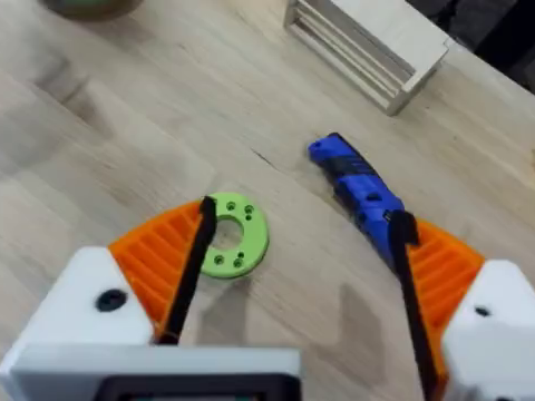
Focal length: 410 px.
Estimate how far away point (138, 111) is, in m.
0.463
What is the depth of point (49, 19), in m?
0.482
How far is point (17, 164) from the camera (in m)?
0.423
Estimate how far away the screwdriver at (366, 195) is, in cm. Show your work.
True span ≈ 4.9 cm
Edge pixels: (348, 210), (384, 182)
Span in the image = √((384 - 348)² + (210 - 182)²) = 46 px
Distance from the camera = focal length × true span / span in the image = 410 × 4.9 / 46 = 43.7 cm
